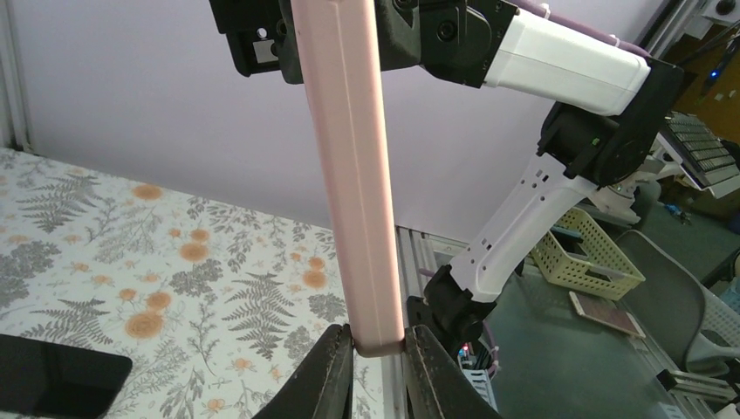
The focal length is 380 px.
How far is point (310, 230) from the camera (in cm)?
73.6
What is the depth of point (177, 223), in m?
0.63
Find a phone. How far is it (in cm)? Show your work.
Pixel: (597, 309)
Edges: (571, 299), (639, 325)
Size in the image = √((639 − 571)² + (325 − 299)²) = 73 px
Real size ≈ 16.4 cm
Distance from the camera = focal length × real size / size in the image = 380 × 16.4 / 73 = 85.4 cm
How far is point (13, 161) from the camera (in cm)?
62.5
